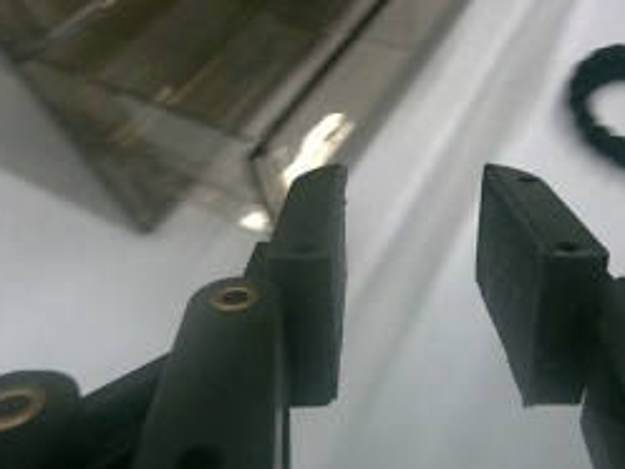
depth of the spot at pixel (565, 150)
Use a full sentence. From where the picture was taken, the spot at pixel (565, 150) is about 7.1 inches away.
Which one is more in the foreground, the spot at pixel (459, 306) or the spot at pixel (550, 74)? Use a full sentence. In the depth comparison of the spot at pixel (459, 306) and the spot at pixel (550, 74), the closer one is the spot at pixel (459, 306).
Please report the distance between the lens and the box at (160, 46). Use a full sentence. The z-distance from the camera to the box at (160, 46) is 6.7 inches.
